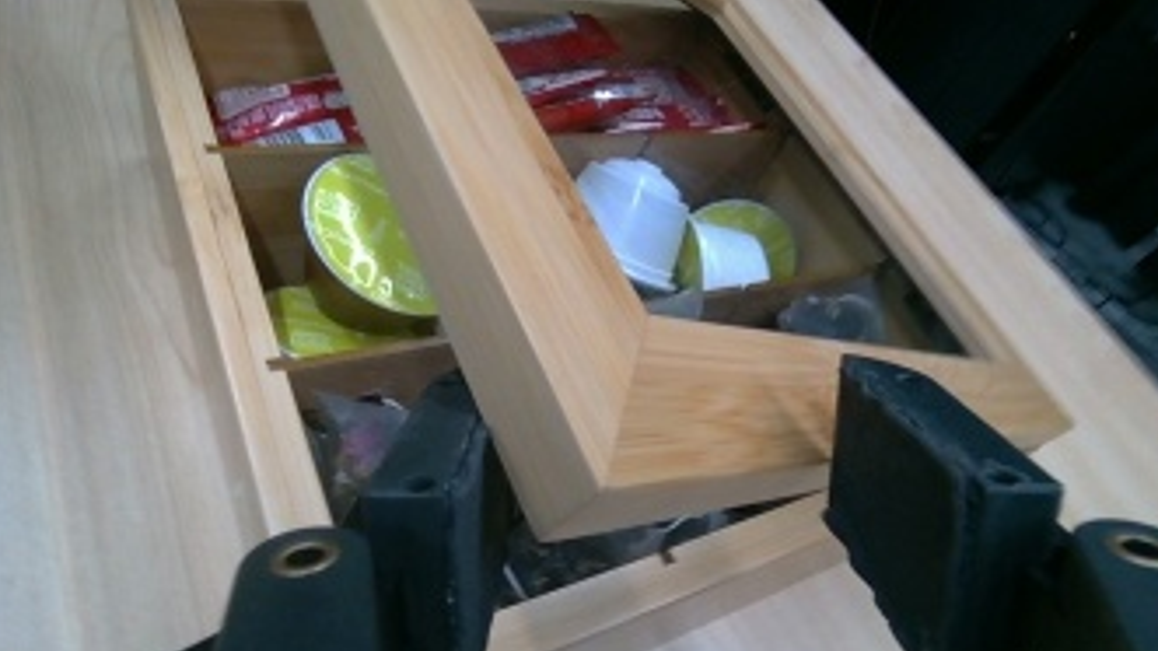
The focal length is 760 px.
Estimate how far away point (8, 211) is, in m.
0.25
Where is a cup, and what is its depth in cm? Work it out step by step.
Position in the image: (631, 194)
Endpoints: (612, 163), (671, 267)
Span in pixels = √((671 − 612)² + (267 − 163)²) = 120 px
Actual span ≈ 3.9 cm
Depth = focal length × actual span ÷ span in pixels = 760 × 3.9 ÷ 120 = 24.7 cm
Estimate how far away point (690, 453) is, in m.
0.10
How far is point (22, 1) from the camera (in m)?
0.30
